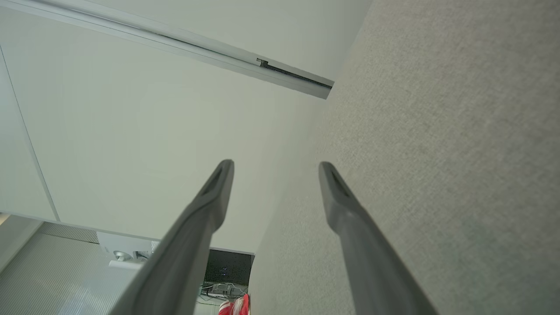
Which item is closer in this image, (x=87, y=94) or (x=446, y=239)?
(x=446, y=239)

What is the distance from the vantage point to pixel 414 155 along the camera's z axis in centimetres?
17.0

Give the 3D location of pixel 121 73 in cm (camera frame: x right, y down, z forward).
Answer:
(-48.9, -25.6, 65.5)

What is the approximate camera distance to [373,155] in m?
0.217

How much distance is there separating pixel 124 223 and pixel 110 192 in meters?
0.218

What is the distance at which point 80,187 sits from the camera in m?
0.933

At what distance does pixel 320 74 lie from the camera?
661 mm

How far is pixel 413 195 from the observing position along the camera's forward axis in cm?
16.3

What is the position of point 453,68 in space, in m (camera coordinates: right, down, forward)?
(0.130, -0.064, 0.155)

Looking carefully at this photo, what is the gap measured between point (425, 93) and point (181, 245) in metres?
0.202

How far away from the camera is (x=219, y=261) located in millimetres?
2255

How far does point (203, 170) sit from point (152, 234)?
1.876 feet

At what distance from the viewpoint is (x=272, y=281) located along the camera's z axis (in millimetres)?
423

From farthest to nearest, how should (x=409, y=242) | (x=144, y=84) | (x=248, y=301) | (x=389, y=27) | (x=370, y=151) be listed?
(x=144, y=84), (x=248, y=301), (x=389, y=27), (x=370, y=151), (x=409, y=242)

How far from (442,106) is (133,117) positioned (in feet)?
2.844

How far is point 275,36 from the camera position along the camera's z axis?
59.8 centimetres

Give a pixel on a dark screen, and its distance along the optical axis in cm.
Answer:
[227,267], 223.7 cm

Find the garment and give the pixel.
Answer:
(236, 305)

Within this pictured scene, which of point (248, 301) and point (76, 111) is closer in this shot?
point (248, 301)
